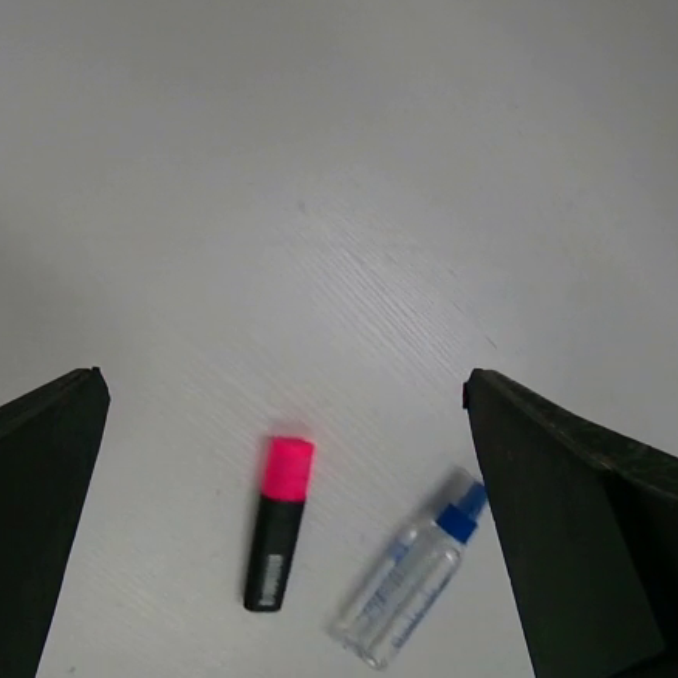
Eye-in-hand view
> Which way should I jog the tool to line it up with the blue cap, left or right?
right
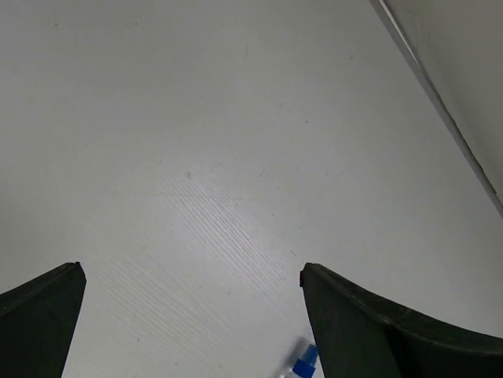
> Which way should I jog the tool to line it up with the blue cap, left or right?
right
